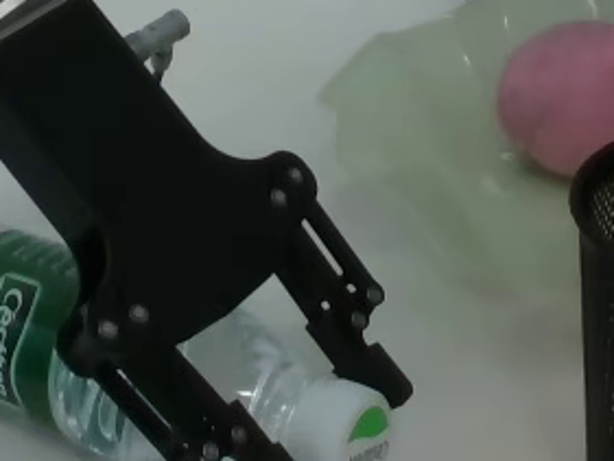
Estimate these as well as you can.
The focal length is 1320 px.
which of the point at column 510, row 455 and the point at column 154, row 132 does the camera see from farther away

The point at column 510, row 455, it's more distant.

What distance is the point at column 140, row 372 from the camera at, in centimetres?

It's 33.3cm away.

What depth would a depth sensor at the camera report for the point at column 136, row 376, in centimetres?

I'd say 33.3cm.

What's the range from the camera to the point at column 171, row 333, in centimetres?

That's 33.2cm.

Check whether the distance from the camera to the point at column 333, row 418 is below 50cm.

Yep

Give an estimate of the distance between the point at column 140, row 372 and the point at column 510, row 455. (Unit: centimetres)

It's about 13.7cm.

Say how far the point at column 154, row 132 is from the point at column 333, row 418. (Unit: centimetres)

That's roughly 9.9cm.

